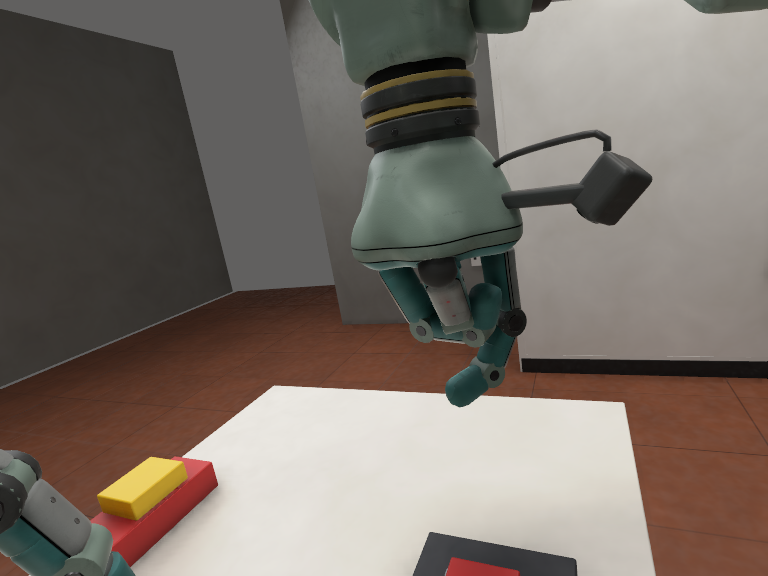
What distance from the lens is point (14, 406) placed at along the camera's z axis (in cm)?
307.7

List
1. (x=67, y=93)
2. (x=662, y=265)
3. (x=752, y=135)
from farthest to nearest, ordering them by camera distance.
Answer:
(x=67, y=93) > (x=662, y=265) > (x=752, y=135)

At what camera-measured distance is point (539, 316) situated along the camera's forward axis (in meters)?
2.223

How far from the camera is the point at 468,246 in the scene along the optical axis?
0.677 feet

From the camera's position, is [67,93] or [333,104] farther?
[67,93]

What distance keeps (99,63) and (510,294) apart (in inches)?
220.24

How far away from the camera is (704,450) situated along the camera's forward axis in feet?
5.075

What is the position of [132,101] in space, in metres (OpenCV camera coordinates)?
(-2.709, -2.009, 4.754)

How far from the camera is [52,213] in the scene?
397.6 cm

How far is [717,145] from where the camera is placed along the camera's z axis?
1.759m

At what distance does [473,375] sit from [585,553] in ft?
0.833

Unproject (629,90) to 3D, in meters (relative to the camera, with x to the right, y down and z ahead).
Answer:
(1.013, -0.815, 1.821)

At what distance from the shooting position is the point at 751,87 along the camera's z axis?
1672 millimetres

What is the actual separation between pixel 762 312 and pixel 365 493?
2102 mm

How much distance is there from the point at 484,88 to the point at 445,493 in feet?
9.081

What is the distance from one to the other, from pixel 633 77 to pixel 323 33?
2117mm

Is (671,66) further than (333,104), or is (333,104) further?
(333,104)

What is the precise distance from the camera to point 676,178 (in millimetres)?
1842

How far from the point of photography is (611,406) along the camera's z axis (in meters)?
0.602

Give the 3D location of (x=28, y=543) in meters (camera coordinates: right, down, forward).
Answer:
(-0.102, 0.073, 0.126)

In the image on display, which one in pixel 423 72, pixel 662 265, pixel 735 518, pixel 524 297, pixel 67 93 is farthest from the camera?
pixel 67 93

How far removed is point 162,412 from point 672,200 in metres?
2.840

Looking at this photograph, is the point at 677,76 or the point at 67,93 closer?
the point at 677,76
